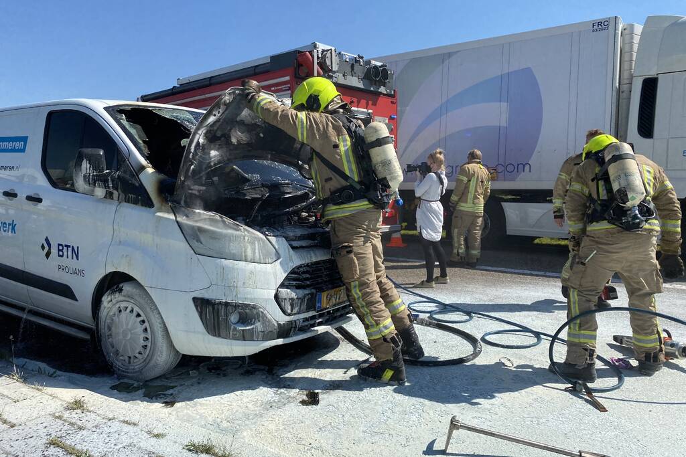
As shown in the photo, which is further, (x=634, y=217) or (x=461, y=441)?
(x=634, y=217)

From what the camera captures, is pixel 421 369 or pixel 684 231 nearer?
pixel 421 369

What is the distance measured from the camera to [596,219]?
3705 mm

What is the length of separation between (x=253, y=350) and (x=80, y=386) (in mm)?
1168

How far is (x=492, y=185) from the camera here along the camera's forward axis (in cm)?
974

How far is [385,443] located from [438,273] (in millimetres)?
5031

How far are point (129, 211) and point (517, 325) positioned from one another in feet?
11.1

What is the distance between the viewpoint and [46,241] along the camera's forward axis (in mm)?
4008

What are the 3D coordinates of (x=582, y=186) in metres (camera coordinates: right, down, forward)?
(1.70, -0.30, 3.83)

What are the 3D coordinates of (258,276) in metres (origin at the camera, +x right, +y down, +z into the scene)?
(-0.51, 0.30, 3.30)

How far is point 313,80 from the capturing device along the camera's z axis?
12.3 feet

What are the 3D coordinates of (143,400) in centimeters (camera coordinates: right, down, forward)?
(-122, 106, 331)

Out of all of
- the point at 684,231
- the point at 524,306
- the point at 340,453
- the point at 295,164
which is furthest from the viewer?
the point at 684,231

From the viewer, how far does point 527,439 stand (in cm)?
280

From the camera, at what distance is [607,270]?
144 inches

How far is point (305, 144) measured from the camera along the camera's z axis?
3809 mm

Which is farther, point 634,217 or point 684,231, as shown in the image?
point 684,231

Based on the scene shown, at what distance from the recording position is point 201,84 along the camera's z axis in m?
9.75

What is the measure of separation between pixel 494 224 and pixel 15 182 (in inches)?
310

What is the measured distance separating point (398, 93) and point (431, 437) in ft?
29.5

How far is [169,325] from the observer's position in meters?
3.35

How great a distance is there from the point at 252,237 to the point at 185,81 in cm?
848

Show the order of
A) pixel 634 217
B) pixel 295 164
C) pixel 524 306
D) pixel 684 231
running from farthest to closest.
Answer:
pixel 684 231 → pixel 524 306 → pixel 295 164 → pixel 634 217
